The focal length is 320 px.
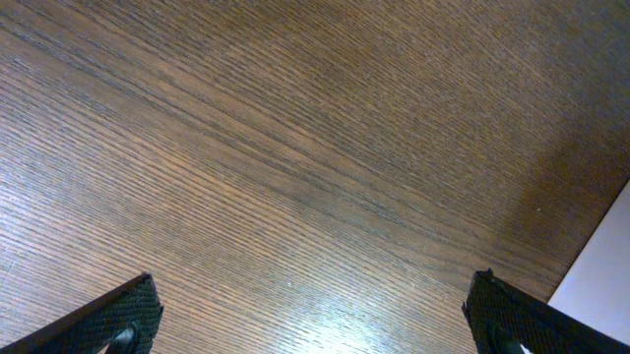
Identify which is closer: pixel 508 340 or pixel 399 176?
pixel 508 340

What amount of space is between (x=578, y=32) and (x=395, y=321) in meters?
0.176

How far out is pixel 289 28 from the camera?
0.137 meters

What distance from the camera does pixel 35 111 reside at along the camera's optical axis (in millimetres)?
127

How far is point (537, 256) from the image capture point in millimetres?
182

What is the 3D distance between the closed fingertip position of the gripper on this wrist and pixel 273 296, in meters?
0.072

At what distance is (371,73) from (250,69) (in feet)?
0.178

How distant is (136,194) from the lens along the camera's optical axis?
0.456ft

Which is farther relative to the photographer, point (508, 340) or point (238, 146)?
point (238, 146)

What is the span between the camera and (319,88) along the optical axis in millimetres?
144

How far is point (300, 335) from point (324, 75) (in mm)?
131

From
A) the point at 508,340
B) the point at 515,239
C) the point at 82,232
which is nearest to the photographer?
the point at 508,340

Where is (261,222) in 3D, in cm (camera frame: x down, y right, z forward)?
(2.1, -2.6, 15.1)

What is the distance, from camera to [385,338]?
0.175m

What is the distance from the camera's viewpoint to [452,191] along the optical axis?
0.164 metres

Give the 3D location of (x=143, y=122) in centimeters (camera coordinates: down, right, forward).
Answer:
(-2.3, -7.3, 13.4)

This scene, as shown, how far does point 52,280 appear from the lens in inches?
5.51

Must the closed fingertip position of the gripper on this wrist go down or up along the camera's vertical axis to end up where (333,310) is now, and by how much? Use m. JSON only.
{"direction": "down", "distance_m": 0.035}

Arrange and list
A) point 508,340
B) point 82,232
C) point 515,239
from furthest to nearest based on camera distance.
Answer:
1. point 515,239
2. point 82,232
3. point 508,340

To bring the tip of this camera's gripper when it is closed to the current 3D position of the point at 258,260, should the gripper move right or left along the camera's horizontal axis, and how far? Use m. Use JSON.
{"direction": "left", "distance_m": 0.027}

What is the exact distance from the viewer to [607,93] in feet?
0.555

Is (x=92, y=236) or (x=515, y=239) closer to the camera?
(x=92, y=236)

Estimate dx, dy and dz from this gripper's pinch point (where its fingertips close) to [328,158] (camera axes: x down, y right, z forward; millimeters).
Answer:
(-43, 7, 55)

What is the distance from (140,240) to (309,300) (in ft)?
0.281

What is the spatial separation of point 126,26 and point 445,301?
0.203 meters

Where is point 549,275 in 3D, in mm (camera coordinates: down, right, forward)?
(58, 137, 186)

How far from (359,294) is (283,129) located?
9.4 cm
